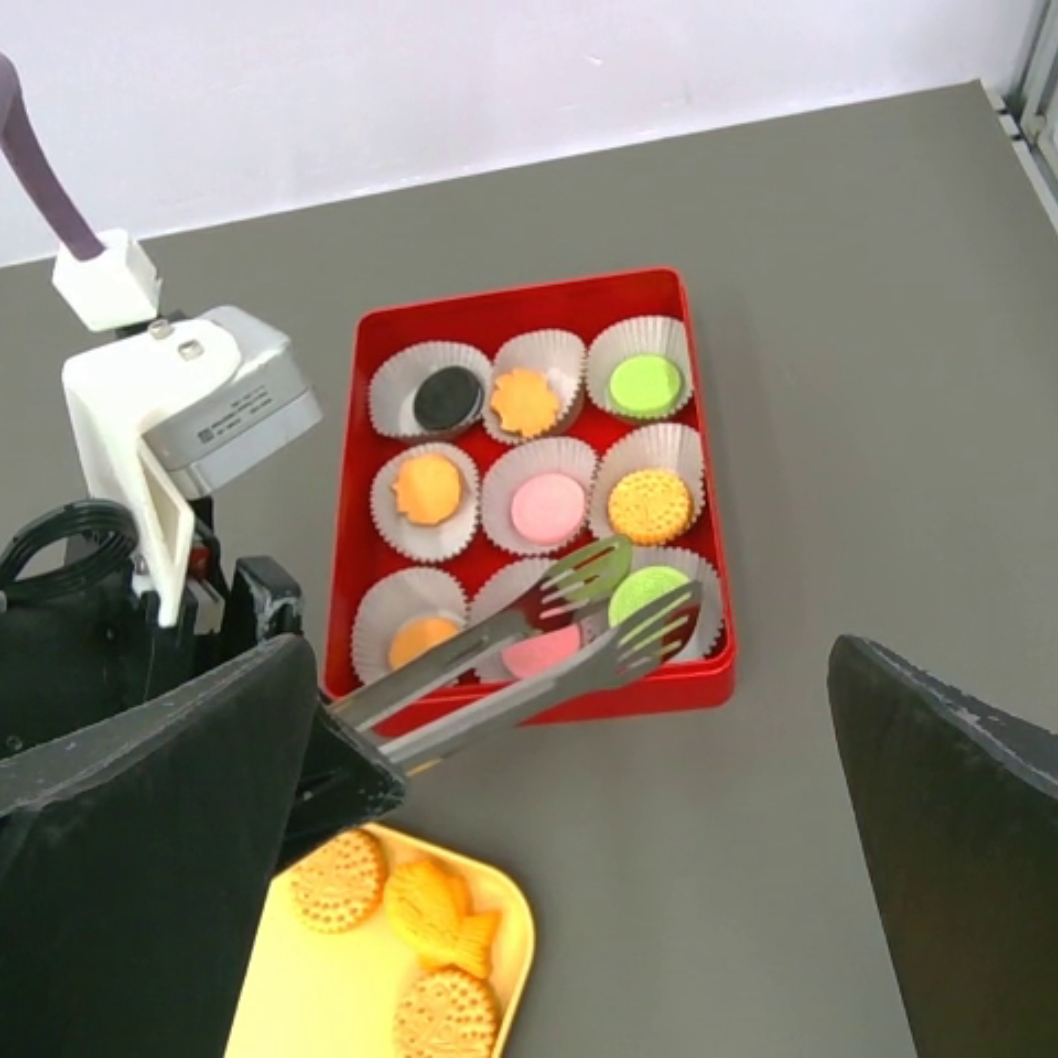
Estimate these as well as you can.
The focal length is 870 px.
Q1. Based on the image, is the round orange cookie at pixel (651, 505) less than 7cm across? Answer yes or no.
A1. yes

Q2. With the red box at pixel (583, 307) as the fixed target, is the scalloped orange cookie at pixel (338, 882) moved down or up in the image?
A2. up

Q3. On the image's horizontal axis, does the red box at pixel (583, 307) fall left or right of the scalloped orange cookie at pixel (338, 882)?
A3. right

Q4. On screen, relative to the scalloped orange cookie at pixel (338, 882), is the round orange cookie at pixel (651, 505) up or down?
A4. up

